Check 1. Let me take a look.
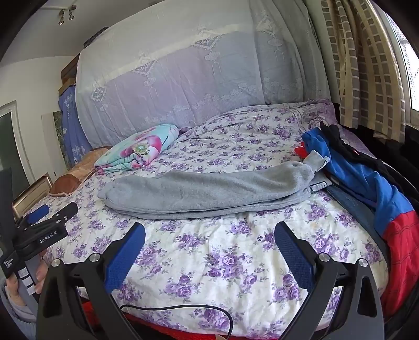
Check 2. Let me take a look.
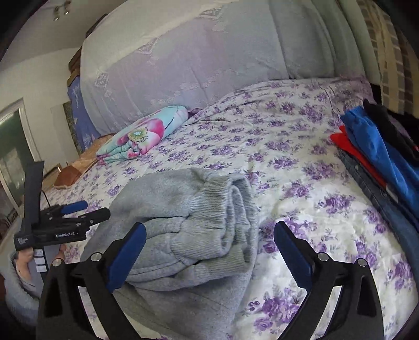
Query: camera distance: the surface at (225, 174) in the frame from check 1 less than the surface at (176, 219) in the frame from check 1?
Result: No.
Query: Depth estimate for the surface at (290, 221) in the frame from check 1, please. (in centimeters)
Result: Approximately 28.3 cm.
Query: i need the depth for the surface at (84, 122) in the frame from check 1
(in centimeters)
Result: Approximately 103.0 cm.
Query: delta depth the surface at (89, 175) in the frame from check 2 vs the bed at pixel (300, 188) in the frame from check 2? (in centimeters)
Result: Approximately 41.6 cm.
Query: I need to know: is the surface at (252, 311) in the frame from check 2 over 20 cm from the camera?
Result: No.
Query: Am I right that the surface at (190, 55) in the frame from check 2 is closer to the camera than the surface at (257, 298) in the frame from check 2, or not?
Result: No.
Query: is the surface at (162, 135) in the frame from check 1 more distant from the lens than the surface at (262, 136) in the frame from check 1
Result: Yes.
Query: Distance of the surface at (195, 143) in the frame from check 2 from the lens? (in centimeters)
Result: Approximately 60.0 cm.
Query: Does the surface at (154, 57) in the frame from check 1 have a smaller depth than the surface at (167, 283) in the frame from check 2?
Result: No.
